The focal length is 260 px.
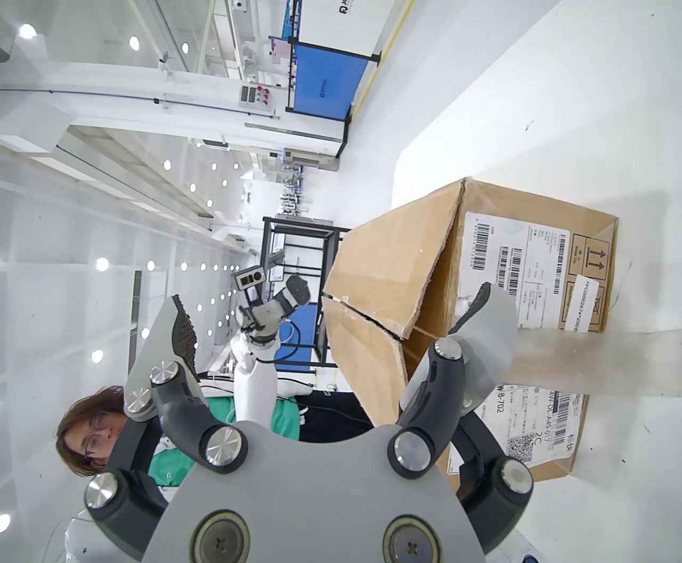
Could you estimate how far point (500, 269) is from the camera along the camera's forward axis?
17.1 centimetres

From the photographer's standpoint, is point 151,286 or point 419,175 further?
point 151,286

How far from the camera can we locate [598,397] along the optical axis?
0.206 metres

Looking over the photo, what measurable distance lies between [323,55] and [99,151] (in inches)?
140.52

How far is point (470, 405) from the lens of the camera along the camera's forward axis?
80mm

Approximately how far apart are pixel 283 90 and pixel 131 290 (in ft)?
13.543

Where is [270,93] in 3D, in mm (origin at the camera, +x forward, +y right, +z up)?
(4041, -1024, 2975)

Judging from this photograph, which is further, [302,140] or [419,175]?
[302,140]

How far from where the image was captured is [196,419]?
0.221ft

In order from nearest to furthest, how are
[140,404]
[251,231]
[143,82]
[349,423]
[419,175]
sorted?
[140,404] → [419,175] → [349,423] → [143,82] → [251,231]

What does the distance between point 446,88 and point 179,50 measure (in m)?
4.642

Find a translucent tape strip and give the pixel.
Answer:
(587,361)

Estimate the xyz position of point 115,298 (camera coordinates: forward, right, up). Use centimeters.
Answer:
(380.4, -331.5, -33.5)

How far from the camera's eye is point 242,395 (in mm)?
571

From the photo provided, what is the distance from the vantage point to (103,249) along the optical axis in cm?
360.1

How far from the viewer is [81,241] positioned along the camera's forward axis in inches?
128.77

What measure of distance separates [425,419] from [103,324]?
4.902m

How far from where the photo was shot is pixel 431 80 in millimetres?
1848
